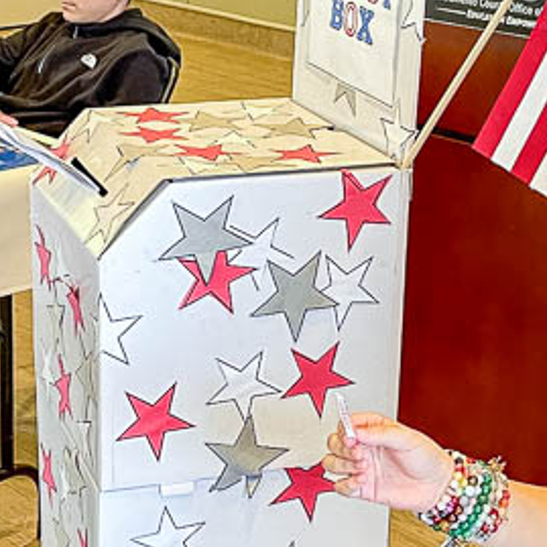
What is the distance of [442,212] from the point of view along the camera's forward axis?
2.82 metres

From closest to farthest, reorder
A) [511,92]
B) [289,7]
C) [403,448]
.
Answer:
1. [403,448]
2. [511,92]
3. [289,7]

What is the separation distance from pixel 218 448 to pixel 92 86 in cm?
117

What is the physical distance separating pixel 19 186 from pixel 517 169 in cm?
98

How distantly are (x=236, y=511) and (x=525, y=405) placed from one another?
1.30 meters

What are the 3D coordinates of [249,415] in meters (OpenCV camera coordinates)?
(-0.03, 0.16, 1.58)

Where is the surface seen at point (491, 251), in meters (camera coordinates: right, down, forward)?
(0.42, -0.04, 2.76)

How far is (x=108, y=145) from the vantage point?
5.34 feet

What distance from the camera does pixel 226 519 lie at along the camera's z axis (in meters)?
1.60

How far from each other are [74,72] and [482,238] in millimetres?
848

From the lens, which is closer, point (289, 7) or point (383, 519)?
point (383, 519)

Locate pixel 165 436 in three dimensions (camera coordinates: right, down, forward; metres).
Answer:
(-0.12, 0.17, 1.53)

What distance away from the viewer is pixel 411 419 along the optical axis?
2.99 metres

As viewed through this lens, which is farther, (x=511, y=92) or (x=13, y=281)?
(x=13, y=281)

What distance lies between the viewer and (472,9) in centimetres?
265

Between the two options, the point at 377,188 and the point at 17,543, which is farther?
the point at 17,543

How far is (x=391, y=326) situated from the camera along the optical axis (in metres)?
1.63

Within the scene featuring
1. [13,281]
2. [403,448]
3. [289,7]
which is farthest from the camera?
[289,7]

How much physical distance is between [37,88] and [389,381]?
1.26 meters

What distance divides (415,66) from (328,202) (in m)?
0.18

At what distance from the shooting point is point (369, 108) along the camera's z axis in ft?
5.39

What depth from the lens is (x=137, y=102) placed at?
2.56 metres

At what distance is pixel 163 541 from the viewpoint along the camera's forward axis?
5.17 ft
